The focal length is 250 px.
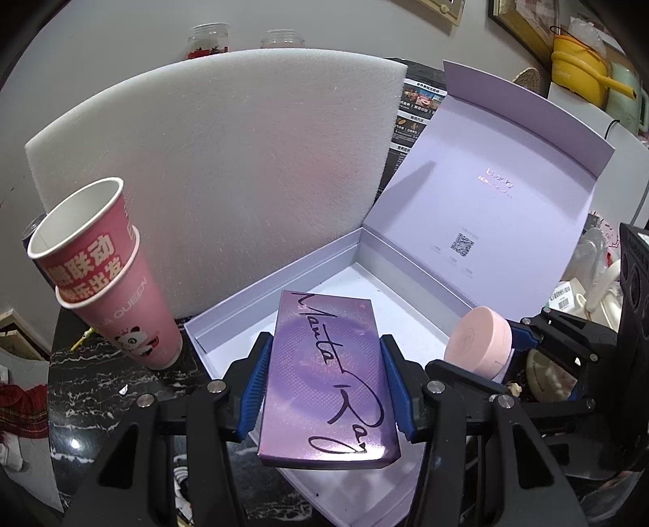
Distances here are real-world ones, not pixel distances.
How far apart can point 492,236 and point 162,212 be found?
0.30 metres

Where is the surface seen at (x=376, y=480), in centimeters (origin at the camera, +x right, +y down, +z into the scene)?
(4.5, 17.5, 15.5)

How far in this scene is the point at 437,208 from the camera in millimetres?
242

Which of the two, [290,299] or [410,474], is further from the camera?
[410,474]

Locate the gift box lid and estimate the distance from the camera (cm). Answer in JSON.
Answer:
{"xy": [487, 183], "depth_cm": 21.0}

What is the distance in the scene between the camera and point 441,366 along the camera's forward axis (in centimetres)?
12.1

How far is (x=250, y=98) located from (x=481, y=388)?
229mm

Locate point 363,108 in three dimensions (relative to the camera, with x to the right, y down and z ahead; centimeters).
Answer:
(3.4, -14.2, 17.7)

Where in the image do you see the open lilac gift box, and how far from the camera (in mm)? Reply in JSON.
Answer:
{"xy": [280, 280], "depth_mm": 241}

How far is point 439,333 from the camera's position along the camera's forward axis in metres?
0.26

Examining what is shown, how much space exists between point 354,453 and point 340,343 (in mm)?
50

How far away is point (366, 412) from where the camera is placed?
0.270ft

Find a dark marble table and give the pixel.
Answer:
[93,389]

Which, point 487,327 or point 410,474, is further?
point 410,474

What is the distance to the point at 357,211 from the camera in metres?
0.27

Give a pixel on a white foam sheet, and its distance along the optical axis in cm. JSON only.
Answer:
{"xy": [227, 162], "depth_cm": 16.7}

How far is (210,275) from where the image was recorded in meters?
0.23

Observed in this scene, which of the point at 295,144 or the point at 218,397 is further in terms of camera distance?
the point at 295,144

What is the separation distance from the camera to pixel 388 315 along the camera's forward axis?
273mm

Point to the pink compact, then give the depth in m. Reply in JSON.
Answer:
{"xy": [479, 345], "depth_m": 0.117}

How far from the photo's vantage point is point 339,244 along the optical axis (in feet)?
0.91

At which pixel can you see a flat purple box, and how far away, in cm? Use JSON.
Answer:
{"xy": [329, 381], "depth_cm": 9.2}

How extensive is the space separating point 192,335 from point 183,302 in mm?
65
